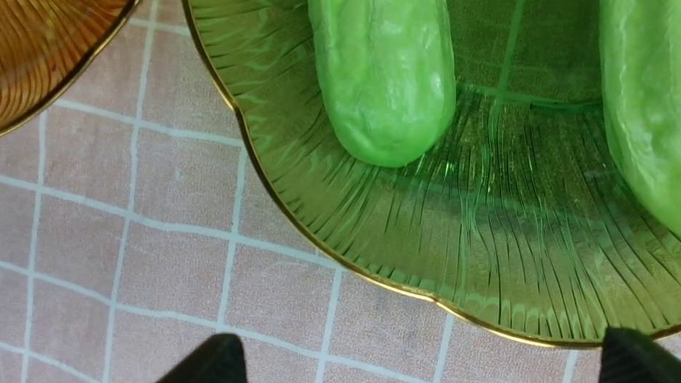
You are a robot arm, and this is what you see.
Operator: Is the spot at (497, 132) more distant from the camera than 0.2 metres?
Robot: Yes
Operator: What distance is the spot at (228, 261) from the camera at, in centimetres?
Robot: 28.2 centimetres
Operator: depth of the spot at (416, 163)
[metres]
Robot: 0.250 metres
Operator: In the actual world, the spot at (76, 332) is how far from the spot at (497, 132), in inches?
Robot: 8.1 inches
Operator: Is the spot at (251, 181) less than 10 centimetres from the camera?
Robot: No
